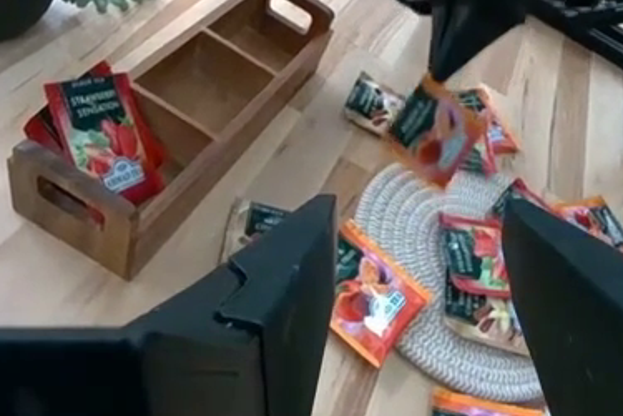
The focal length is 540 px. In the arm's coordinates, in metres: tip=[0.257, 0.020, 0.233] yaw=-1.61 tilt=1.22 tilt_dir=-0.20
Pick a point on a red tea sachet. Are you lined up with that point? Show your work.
Red tea sachet: pixel (472, 252)
Going straight down, the gripper lands: below the image
Gap right in the image ≈ 0.148 m
Gap up in the image ≈ 0.166 m
Image right, in the arm's axes = (cos(yaw), sin(yaw)) = (cos(-1.61), sin(-1.61)) = (-0.039, -0.999)
Image up, in the arm's axes = (-sin(yaw), cos(yaw)) = (0.999, -0.039)
Move = gap right × image right + gap up × image up = 0.148 × (-0.039, -0.999) + 0.166 × (0.999, -0.039) = (0.160, -0.154) m
Target = tip + move = (0.257, 0.020) + (0.160, -0.154) = (0.417, -0.134) m
Distance to move = √(0.160² + (-0.154)²) = 0.222 m
Lined up (within 0.02 m)? 0.222 ≥ 0.02, so no
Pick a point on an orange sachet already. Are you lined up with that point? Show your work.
Orange sachet already: pixel (381, 298)
Going straight down, the gripper lands: below the image
Gap right in the image ≈ 0.079 m
Gap up in the image ≈ 0.116 m
Image right, in the arm's axes = (cos(yaw), sin(yaw)) = (cos(-1.61), sin(-1.61)) = (-0.039, -0.999)
Image up, in the arm's axes = (-sin(yaw), cos(yaw)) = (0.999, -0.039)
Move = gap right × image right + gap up × image up = 0.079 × (-0.039, -0.999) + 0.116 × (0.999, -0.039) = (0.113, -0.083) m
Target = tip + move = (0.257, 0.020) + (0.113, -0.083) = (0.370, -0.063) m
Distance to move = √(0.113² + (-0.083)²) = 0.140 m
Lined up (within 0.02 m)? 0.140 ≥ 0.02, so no
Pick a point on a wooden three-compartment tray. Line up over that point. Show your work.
Wooden three-compartment tray: pixel (215, 85)
Going straight down, the gripper lands: below the image
Gap right in the image ≈ -0.063 m
Gap up in the image ≈ 0.258 m
Image right, in the arm's axes = (cos(yaw), sin(yaw)) = (cos(-1.61), sin(-1.61)) = (-0.039, -0.999)
Image up, in the arm's axes = (-sin(yaw), cos(yaw)) = (0.999, -0.039)
Move = gap right × image right + gap up × image up = -0.063 × (-0.039, -0.999) + 0.258 × (0.999, -0.039) = (0.260, 0.053) m
Target = tip + move = (0.257, 0.020) + (0.260, 0.053) = (0.517, 0.073) m
Distance to move = √(0.260² + 0.053²) = 0.265 m
Lined up before the move (within 0.02 m)? 0.265 ≥ 0.02, so no
